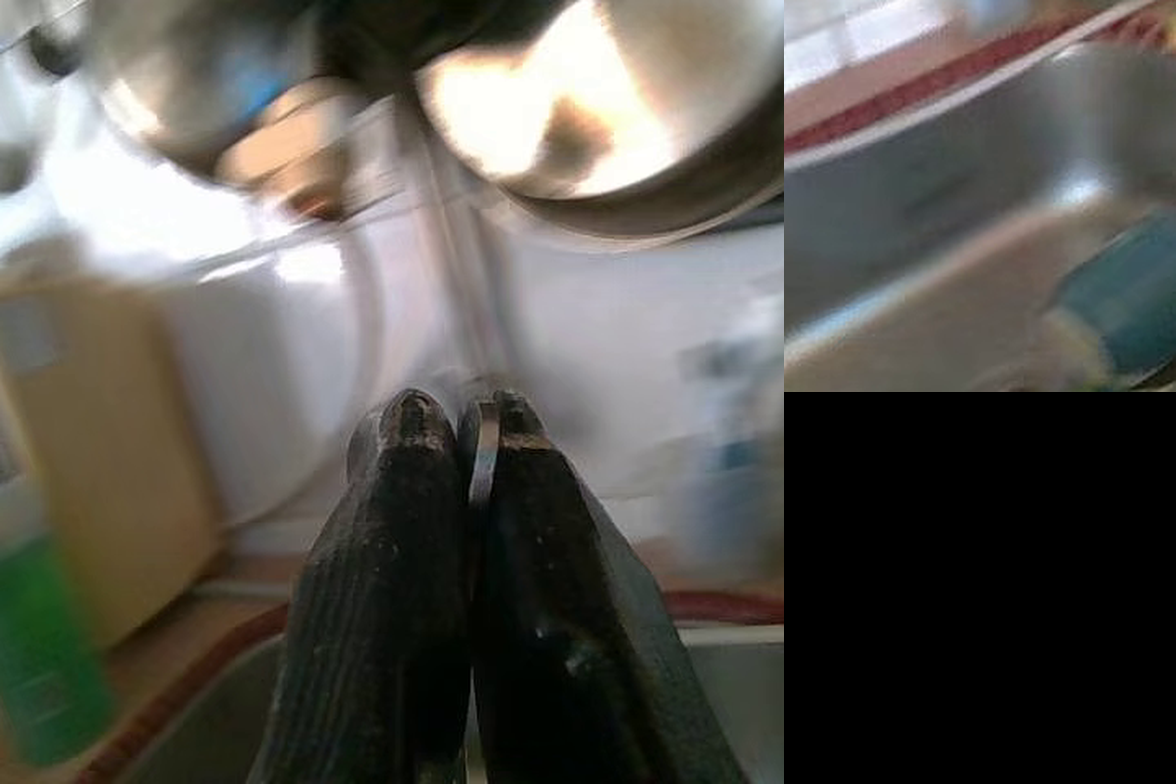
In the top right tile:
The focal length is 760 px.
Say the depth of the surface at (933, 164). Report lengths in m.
Approx. 0.53 m
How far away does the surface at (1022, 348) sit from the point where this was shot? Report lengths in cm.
Approx. 51 cm
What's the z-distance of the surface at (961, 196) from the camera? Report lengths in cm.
Approx. 56 cm
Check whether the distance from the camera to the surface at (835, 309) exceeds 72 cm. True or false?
False
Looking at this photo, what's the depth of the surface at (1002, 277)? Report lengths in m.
Approx. 0.57 m
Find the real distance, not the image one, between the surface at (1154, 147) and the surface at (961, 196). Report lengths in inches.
Approx. 6 in
